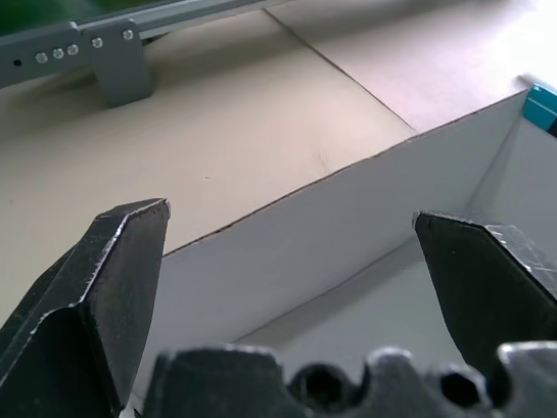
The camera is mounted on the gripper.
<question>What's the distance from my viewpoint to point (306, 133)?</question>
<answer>12.6 in, roughly.</answer>
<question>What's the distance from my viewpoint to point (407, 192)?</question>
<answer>8.3 in, roughly.</answer>
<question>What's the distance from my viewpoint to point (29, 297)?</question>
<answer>2.3 in, roughly.</answer>
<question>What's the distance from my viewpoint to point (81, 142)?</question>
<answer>12.2 in, roughly.</answer>
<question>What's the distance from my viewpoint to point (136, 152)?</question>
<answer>11.9 in, roughly.</answer>
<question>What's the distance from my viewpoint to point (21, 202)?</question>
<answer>10.5 in, roughly.</answer>
